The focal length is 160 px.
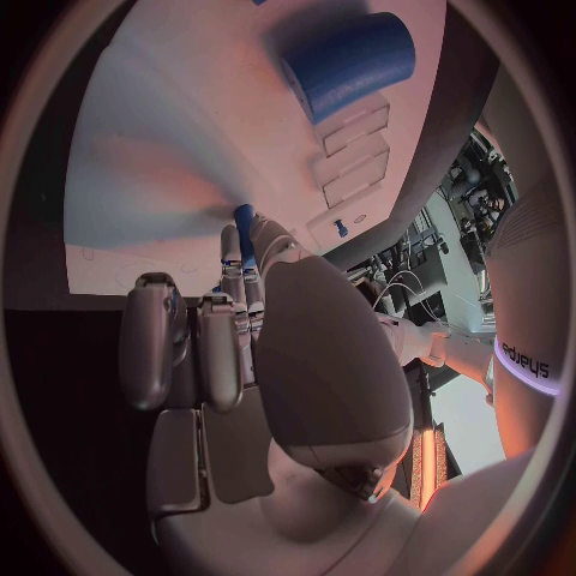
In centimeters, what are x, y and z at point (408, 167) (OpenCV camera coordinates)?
(17.3, -13.4, 16.1)

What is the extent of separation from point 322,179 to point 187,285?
0.210 metres

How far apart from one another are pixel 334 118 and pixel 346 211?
0.125 m

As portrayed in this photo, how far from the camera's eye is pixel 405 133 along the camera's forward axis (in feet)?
0.356

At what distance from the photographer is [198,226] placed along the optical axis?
0.135m

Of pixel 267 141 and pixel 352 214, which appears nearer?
pixel 267 141

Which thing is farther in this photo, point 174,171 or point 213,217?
point 213,217

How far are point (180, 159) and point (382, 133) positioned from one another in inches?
6.52

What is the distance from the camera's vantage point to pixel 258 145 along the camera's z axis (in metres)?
0.094

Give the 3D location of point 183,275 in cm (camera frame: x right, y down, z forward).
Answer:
(-13.3, -1.3, 18.9)

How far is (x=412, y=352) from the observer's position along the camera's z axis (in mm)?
353

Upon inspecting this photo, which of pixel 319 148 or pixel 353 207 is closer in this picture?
pixel 319 148

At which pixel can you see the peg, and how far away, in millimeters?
(244, 223), 130 millimeters

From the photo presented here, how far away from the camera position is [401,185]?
0.197 meters

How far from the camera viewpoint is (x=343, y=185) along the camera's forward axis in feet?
0.437

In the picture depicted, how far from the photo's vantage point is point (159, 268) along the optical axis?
152 mm

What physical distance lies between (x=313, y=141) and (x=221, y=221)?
10.0 centimetres

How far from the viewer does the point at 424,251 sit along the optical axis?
1203mm
